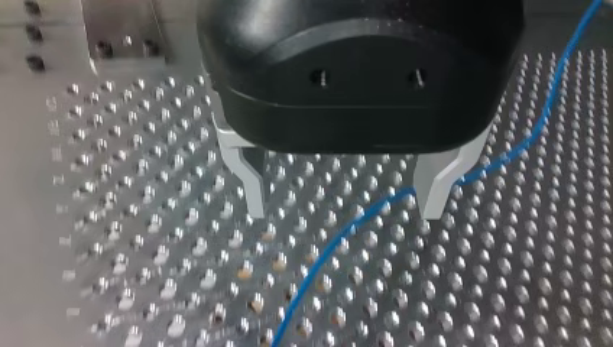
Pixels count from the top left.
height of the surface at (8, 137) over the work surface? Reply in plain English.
It's 0.0 cm up.
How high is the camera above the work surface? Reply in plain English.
The camera is at 22.3 cm.
